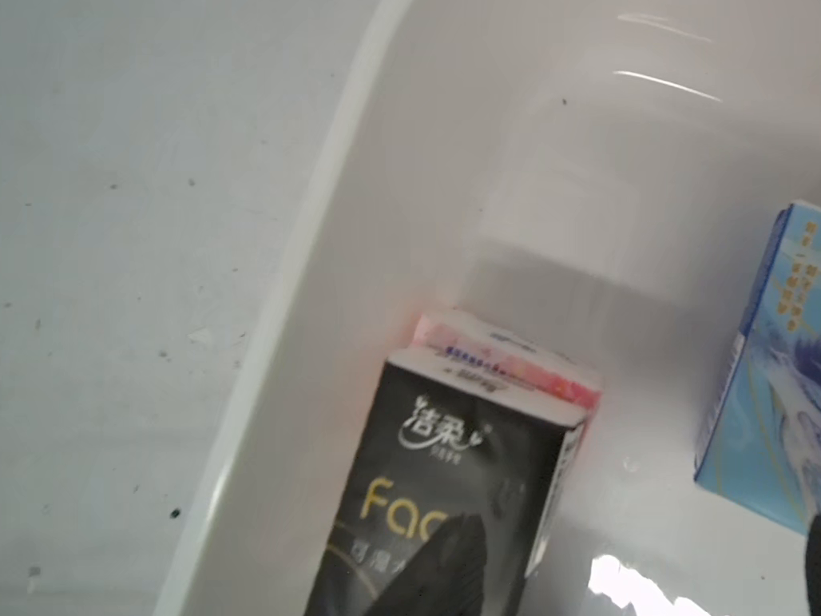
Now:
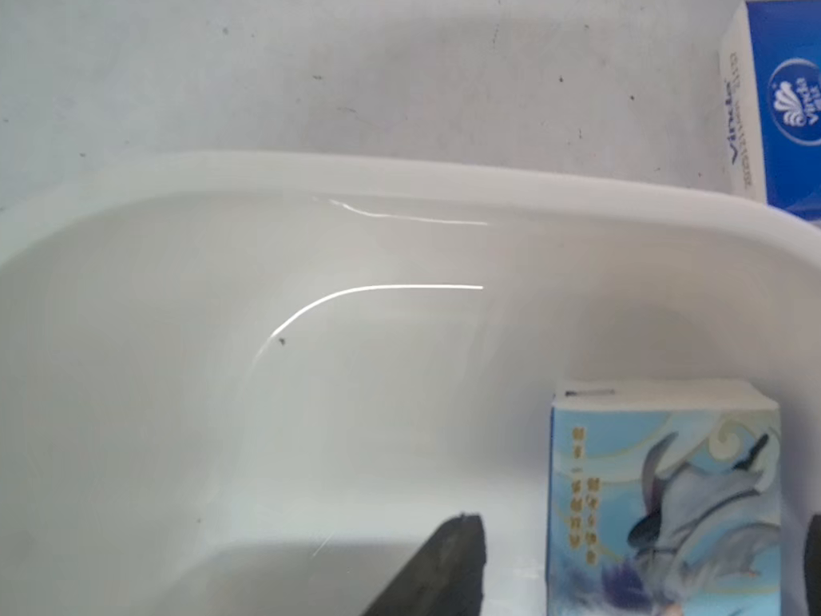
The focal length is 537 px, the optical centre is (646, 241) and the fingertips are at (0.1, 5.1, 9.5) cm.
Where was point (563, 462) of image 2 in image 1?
[790, 245]
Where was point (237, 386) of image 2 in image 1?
[527, 121]
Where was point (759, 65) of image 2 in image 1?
out of view
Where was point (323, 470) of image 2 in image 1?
[574, 208]
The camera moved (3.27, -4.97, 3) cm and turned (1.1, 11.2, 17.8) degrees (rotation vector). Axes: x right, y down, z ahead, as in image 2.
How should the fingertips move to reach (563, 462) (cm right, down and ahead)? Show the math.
In image 1: (790, 245)
Lens distortion: small
With the camera's turn undone = (790, 245) rotated by (-1.1, -11.2, -17.8) degrees = (679, 228)
Parallax in y = 228 - 462 = -234 px
Pixels from centre = 228 - 241 = -13 px
Depth = (focal length * move down - pixels from centre * move ahead) / parallax = (537 * (-4.97) - (-13) * 3) / (-234) = (-2668.89 - (-39)) / (-234) = -2629.89 / (-234) = 11.2 cm
Right of the camera ≈ -1.7 cm
Down from the camera ≈ 4.3 cm
From the fingertips = (right, down, depth) - fingertips = (-1.7, 4.3, 11.2) - (0.1, 5.1, 9.5) = (-1.8, -0.8, 1.7) cm
Would the fingertips close on that exact spot? no
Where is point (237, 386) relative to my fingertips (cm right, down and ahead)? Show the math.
In image 1: (527, 121)
Lens distortion: small, but non-square pixels can throw off triangulation
Depth by eye ≈ 13.1 cm
Right of the camera ≈ -10.0 cm
Down from the camera ≈ 3.3 cm
From the fingertips = (right, down, depth) - fingertips = (-10.0, 3.3, 13.1) - (0.1, 5.1, 9.5) = (-10.1, -1.8, 3.6) cm
Would the fingertips close on that exact spot? no
